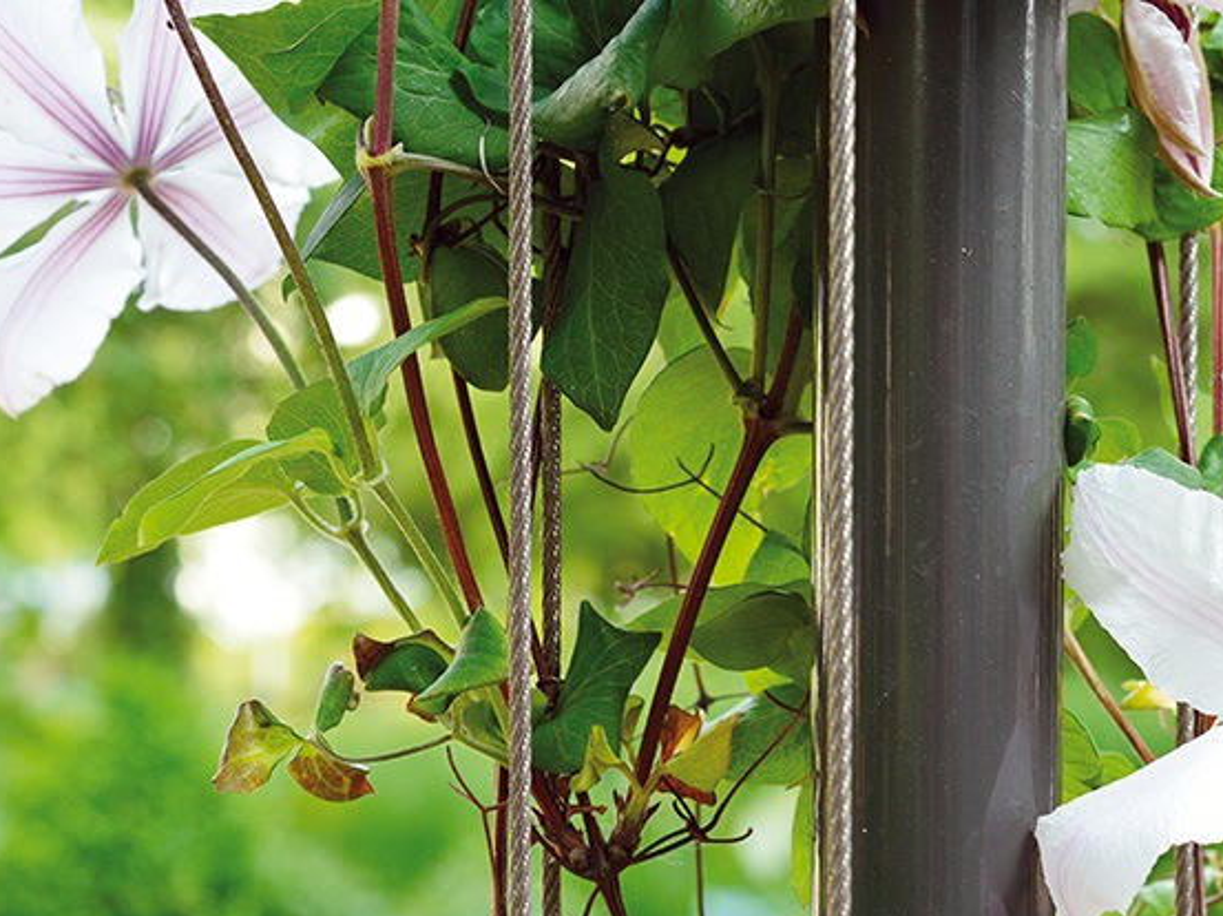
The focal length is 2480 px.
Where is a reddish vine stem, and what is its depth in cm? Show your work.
Pixel: (717, 540)
Opposite edges: (638, 779), (801, 315)
Size in the image = sqrt((801 - 638)**2 + (779 - 315)**2) = 492 px
Actual size ~ 9.7 cm
Depth = focal length * actual size / size in the image = 2480 * 9.7 / 492 = 48.9 cm
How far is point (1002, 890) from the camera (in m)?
0.449
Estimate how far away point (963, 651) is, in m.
0.448
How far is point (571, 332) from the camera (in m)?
0.471
